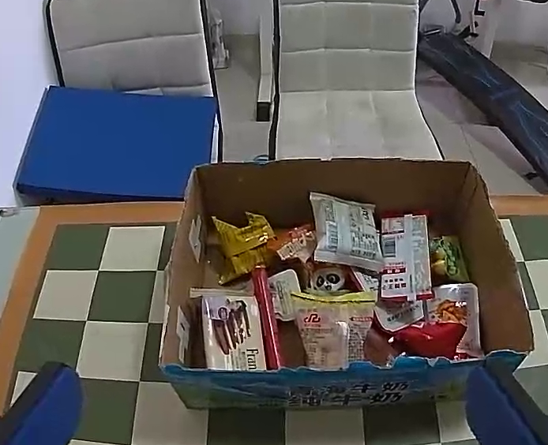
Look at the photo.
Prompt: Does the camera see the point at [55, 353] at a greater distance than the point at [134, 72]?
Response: no

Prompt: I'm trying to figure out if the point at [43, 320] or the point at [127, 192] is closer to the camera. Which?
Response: the point at [43, 320]

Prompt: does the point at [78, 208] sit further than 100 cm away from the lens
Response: no

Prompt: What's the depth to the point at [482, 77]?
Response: 174.6 cm

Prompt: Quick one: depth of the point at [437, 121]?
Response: 187.4 cm

